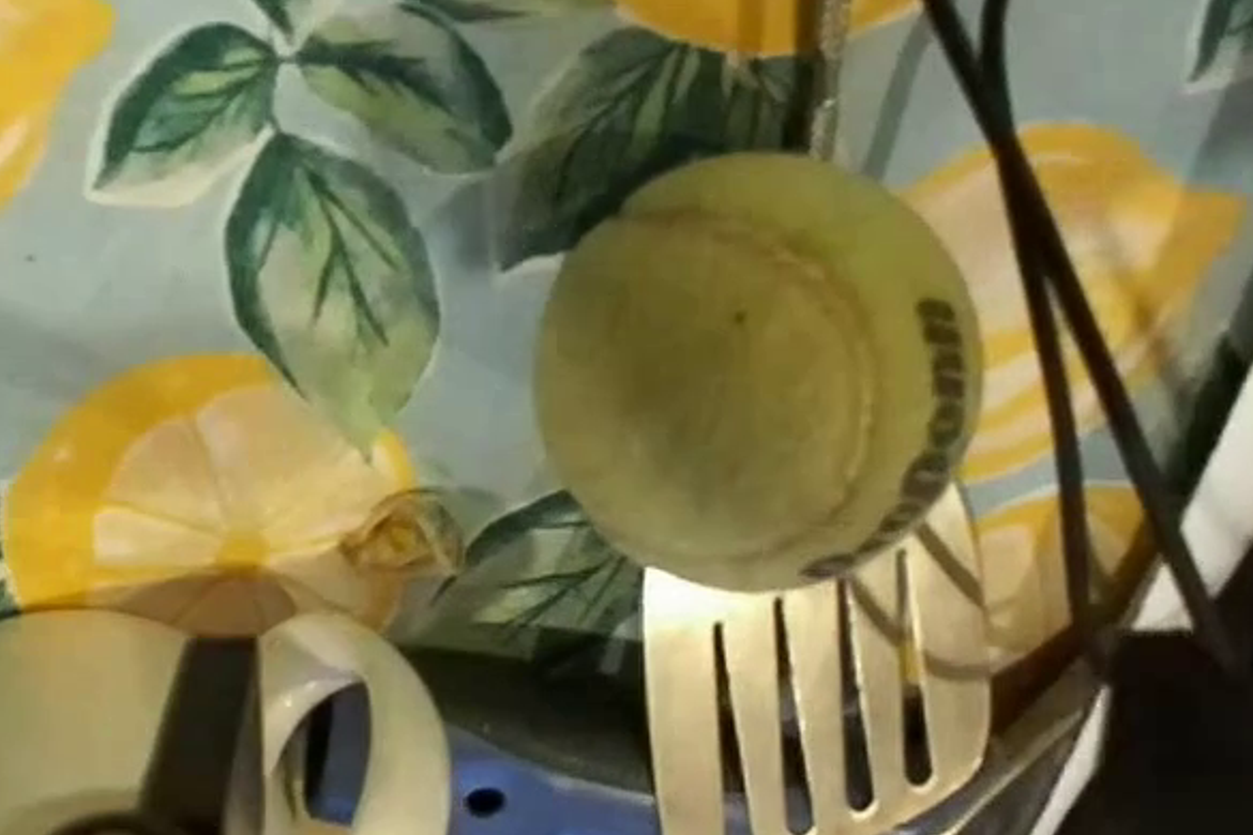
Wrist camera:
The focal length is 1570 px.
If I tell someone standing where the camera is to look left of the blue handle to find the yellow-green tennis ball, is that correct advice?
no
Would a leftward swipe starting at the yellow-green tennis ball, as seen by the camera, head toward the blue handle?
yes
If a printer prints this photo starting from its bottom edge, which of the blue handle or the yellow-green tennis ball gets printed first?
the blue handle
